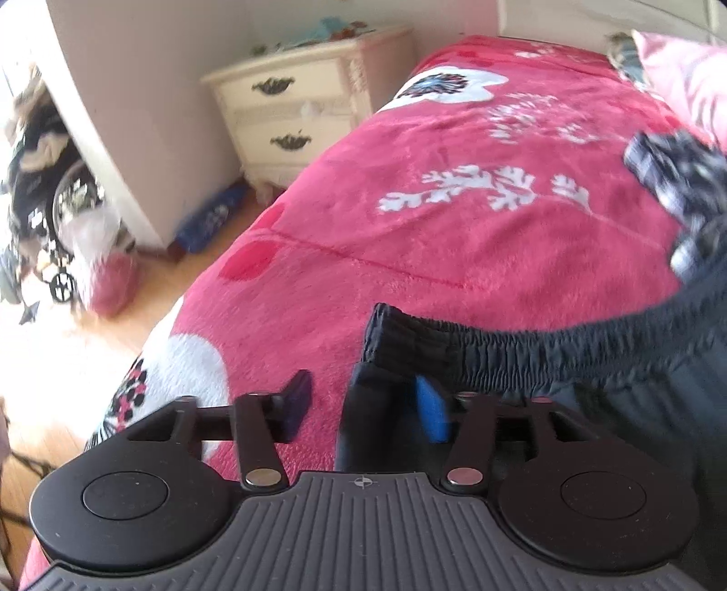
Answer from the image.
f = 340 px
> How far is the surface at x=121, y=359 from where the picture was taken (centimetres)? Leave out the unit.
80.1
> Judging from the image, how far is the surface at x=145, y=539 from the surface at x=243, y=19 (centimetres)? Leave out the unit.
145.1
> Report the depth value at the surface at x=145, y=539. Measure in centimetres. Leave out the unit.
3.9
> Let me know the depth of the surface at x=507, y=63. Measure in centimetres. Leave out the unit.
49.2
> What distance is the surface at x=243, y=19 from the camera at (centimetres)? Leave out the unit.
89.4
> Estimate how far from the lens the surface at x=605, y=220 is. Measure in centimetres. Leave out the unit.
21.3
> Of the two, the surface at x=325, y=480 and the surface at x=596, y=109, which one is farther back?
surface at x=596, y=109
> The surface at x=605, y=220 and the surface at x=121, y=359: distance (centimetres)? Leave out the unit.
110.6
